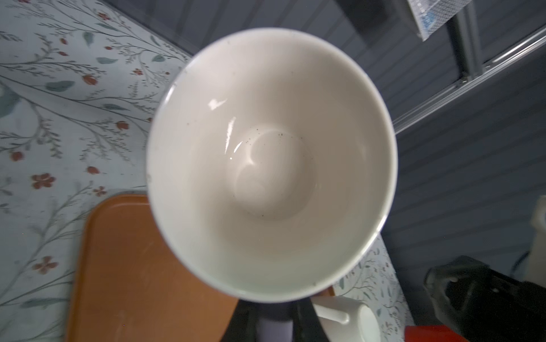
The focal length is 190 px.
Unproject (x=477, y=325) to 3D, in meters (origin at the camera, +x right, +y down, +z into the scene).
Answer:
(0.190, 0.134, 0.177)

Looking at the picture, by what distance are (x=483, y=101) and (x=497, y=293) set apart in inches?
26.50

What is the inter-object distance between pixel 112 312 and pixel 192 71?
9.28 inches

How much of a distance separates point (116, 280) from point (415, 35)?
2.444 ft

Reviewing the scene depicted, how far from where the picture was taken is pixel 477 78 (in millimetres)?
595

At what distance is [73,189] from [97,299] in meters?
0.11

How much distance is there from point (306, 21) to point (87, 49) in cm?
41.7

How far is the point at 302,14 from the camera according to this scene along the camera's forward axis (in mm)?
431

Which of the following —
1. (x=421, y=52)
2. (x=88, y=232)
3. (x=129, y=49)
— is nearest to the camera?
(x=88, y=232)

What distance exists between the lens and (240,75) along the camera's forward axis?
7.7cm

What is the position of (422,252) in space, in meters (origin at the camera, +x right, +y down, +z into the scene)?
(0.484, 0.245, 0.617)

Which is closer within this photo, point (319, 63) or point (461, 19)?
point (319, 63)

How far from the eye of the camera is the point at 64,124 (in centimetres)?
22.9

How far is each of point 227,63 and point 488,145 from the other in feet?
2.67

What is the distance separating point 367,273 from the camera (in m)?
0.52

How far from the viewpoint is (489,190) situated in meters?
0.54

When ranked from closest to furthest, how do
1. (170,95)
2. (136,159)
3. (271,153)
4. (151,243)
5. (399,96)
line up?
(170,95)
(271,153)
(151,243)
(136,159)
(399,96)

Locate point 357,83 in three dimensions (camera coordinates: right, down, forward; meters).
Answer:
(0.031, -0.030, 0.070)

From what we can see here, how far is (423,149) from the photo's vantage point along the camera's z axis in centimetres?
68.1

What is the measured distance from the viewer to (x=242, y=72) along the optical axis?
0.250 ft

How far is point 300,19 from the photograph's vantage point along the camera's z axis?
43.8 cm

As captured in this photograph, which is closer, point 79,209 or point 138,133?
point 79,209

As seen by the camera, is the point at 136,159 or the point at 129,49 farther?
the point at 129,49
